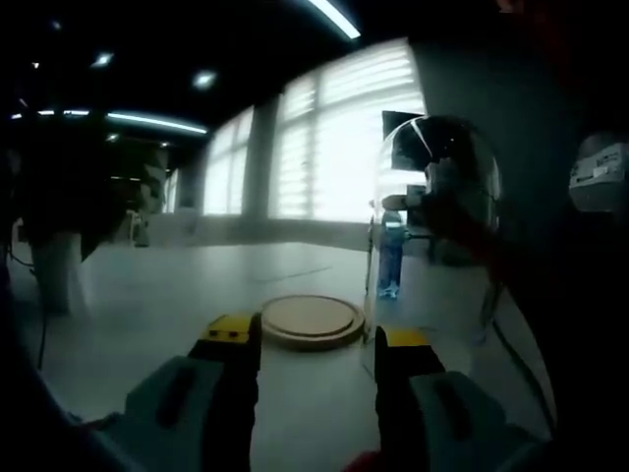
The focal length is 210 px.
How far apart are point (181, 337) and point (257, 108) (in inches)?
128.62

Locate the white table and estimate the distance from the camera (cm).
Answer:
(177,296), 33.4 cm

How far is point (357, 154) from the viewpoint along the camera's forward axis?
1.685 m

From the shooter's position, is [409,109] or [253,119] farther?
[253,119]

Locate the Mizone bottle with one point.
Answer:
(392,259)

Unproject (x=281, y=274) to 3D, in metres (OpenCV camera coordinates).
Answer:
(-0.116, 0.136, 0.614)

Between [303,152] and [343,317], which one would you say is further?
[303,152]

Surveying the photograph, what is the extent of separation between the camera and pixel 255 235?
2632 mm

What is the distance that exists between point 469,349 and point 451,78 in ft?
5.735

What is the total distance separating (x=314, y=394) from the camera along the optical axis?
150mm

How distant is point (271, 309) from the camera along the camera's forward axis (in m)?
0.320

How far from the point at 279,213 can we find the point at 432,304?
6.873 feet

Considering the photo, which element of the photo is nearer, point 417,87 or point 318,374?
point 318,374

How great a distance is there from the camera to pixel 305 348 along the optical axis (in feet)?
0.759

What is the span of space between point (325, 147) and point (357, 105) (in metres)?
0.510

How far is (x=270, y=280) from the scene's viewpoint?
1.773ft

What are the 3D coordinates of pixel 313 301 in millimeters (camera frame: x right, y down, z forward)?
(-13, 129, 363)

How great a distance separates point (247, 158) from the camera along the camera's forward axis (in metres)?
2.783

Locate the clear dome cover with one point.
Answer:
(437, 236)

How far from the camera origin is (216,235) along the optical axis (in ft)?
10.975
